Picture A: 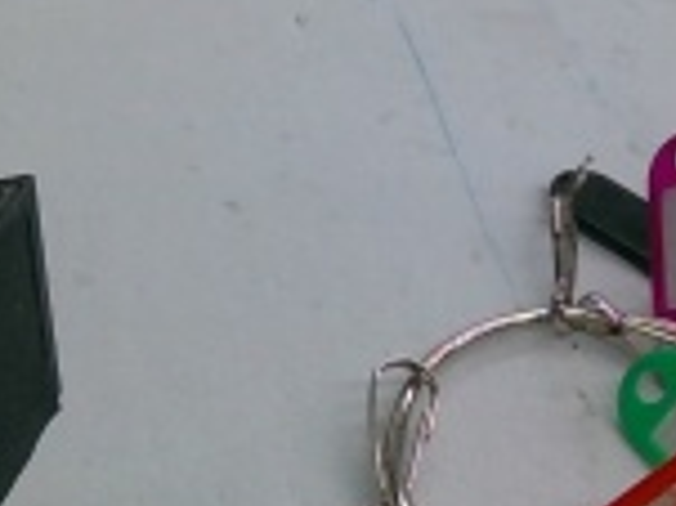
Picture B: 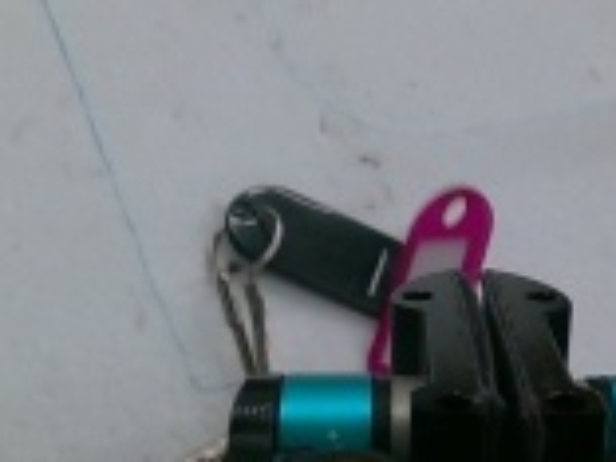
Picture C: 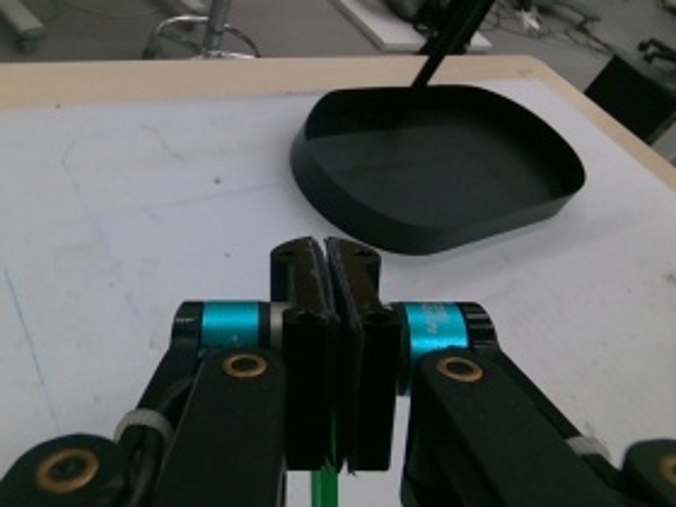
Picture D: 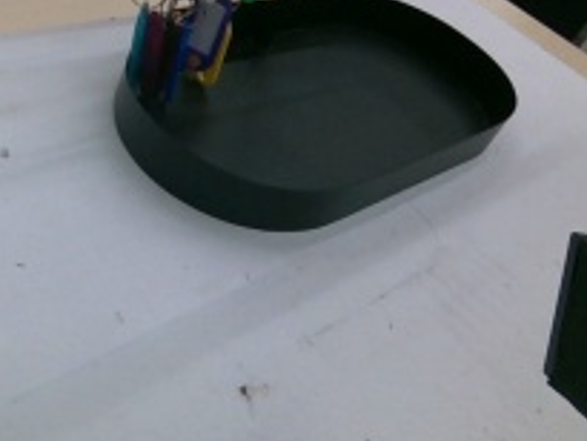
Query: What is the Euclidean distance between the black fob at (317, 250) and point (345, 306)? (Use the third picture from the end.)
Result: 0.5 inches
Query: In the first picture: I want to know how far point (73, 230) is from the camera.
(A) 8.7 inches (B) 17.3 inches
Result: A
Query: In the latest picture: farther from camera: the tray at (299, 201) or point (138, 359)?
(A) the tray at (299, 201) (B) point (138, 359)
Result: A
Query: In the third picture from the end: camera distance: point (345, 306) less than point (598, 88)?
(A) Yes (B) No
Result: A
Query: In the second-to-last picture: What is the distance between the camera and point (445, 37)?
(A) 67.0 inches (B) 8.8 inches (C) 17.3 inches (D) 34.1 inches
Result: C
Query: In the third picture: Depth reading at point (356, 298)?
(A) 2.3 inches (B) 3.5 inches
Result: B
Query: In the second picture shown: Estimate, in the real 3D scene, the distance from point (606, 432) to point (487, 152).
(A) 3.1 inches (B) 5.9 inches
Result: B
